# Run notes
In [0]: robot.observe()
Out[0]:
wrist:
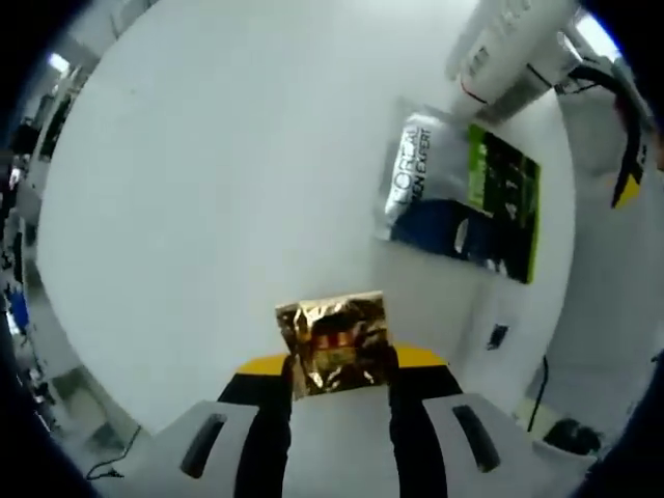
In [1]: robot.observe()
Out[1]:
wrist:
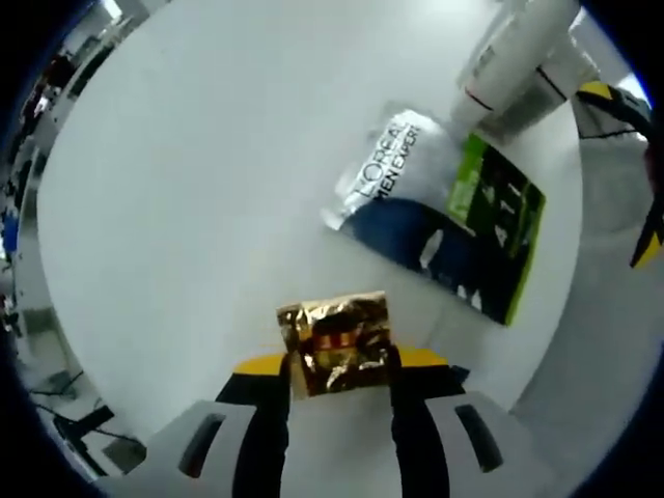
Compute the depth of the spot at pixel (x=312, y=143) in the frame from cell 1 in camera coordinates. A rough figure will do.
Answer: About 5 inches.
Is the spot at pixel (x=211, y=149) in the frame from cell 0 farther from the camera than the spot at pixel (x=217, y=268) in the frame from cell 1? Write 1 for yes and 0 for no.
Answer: 1
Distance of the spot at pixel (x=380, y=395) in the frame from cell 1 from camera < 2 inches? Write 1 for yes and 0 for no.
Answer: 0
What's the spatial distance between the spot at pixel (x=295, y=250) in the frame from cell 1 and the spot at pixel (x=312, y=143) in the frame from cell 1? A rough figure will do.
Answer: About 3 inches.
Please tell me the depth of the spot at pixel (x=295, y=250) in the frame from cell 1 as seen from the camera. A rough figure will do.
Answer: About 5 inches.
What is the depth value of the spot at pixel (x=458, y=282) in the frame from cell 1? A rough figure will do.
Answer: About 5 inches.
